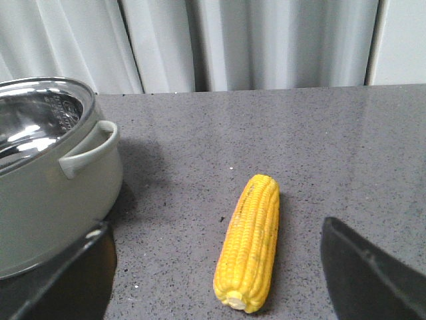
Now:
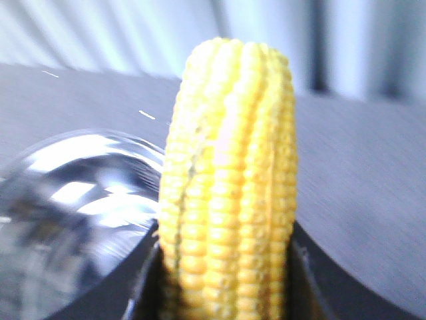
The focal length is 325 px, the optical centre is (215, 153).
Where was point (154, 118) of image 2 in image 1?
hidden
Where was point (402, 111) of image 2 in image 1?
[254, 94]
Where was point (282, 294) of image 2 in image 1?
on the gripper
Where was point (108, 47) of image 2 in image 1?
[31, 72]
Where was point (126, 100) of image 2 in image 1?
hidden
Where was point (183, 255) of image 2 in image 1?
moved
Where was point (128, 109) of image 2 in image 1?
hidden
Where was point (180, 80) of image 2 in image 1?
[95, 93]
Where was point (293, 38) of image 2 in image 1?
[177, 51]
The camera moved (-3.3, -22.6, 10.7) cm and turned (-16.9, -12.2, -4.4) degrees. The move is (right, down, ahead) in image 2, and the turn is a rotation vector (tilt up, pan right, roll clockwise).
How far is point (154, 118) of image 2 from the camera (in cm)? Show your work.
In image 1: hidden, so can't triangulate
Depth by eye ≈ 53.7 cm
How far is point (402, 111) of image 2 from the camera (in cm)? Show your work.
In image 1: (254, 94)
Lens distortion: small
Without the rotation = (254, 94) rotated by (16.9, 12.2, 4.4) degrees = (346, -14)
Disparity in y = -14 − 111 = -125 px
Pixels from centre = -14 − 153 = -167 px
Depth = (focal length × move down − pixels from centre × move ahead) ÷ disparity = (325 × (-22.6) − (-167) × 10.7) ÷ (-125) = (-7345 − (-1786.9)) ÷ (-125) = -5558.1 ÷ (-125) = 44.5 cm
